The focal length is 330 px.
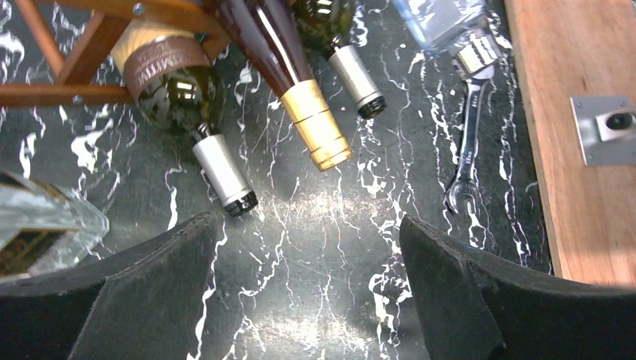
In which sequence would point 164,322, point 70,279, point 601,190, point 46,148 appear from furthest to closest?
1. point 601,190
2. point 46,148
3. point 164,322
4. point 70,279

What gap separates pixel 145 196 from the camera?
1.114ft

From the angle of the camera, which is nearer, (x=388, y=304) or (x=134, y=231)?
(x=134, y=231)

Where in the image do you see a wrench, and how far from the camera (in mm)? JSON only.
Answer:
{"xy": [469, 135], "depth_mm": 422}

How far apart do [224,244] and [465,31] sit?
11.80 inches

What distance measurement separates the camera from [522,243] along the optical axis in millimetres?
412

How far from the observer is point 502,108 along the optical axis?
440 mm

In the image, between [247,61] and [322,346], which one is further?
[247,61]

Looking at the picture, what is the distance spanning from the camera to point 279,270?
1.156 feet

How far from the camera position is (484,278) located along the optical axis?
0.259ft

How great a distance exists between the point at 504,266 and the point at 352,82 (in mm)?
248

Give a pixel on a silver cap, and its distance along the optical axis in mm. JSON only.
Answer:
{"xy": [352, 75], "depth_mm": 305}

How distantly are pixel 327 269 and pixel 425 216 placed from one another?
137 millimetres

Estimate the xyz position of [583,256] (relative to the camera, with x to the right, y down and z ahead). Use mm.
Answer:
(350, 94, 413)

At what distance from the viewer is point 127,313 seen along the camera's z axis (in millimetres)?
79

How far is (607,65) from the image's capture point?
471mm

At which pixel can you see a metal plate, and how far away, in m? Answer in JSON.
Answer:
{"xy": [607, 127], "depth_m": 0.427}

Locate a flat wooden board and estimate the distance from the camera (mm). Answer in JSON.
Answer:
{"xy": [577, 150], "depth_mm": 437}

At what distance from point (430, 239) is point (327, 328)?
27.8 cm

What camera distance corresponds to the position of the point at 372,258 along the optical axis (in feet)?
1.224

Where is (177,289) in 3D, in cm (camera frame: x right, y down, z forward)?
(-4.5, 3.6, 10.8)
